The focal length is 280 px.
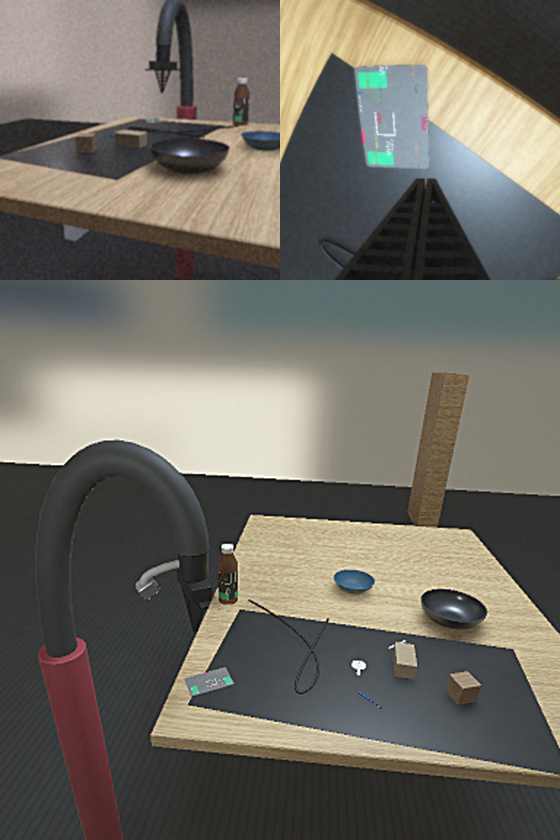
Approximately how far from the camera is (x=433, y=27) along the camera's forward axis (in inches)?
36.73

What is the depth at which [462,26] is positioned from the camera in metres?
0.92

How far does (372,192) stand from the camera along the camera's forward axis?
0.25m

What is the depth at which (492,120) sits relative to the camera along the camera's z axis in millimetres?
206

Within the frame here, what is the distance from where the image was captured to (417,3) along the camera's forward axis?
35.44 inches

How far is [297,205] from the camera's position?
0.27 m

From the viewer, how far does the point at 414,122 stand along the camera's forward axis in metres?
0.21
